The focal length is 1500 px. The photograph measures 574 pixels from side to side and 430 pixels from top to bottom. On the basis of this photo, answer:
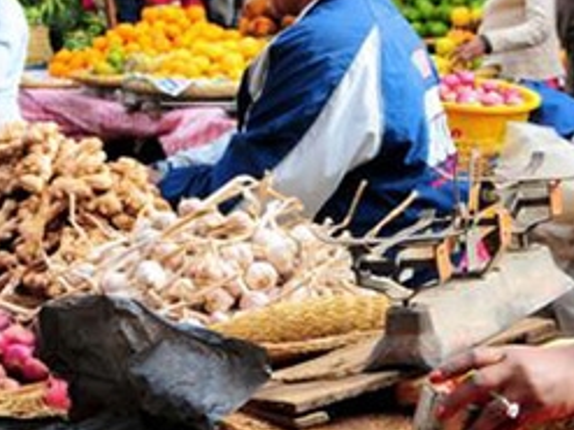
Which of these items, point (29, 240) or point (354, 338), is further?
point (29, 240)

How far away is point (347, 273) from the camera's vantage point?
3.70 metres

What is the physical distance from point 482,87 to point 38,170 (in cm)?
265

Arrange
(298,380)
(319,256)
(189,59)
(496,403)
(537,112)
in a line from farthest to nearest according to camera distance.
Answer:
(189,59), (537,112), (319,256), (298,380), (496,403)

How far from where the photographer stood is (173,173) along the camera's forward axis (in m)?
4.81

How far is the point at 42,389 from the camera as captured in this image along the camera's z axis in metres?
3.64

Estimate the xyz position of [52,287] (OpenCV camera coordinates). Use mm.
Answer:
(-629, 193, 4111)

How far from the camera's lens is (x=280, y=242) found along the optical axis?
368 centimetres

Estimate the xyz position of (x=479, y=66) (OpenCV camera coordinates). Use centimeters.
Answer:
(108, -84, 835)

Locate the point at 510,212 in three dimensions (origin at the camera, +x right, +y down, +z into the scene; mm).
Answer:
(537, -5, 3584)

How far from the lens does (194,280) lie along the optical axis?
11.9ft

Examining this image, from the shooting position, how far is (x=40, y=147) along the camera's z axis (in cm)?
452

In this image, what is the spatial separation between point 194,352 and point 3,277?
55.8 inches

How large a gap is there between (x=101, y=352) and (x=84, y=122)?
588cm

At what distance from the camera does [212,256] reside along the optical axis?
143 inches

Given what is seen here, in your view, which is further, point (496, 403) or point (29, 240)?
point (29, 240)

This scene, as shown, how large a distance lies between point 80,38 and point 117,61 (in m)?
2.79

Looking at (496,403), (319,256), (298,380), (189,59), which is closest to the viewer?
(496,403)

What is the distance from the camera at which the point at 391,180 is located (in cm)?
433

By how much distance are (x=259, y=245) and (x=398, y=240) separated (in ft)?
1.96

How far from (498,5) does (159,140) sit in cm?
209

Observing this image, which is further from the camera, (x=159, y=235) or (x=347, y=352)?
(x=159, y=235)

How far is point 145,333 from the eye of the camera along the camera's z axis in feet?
9.93
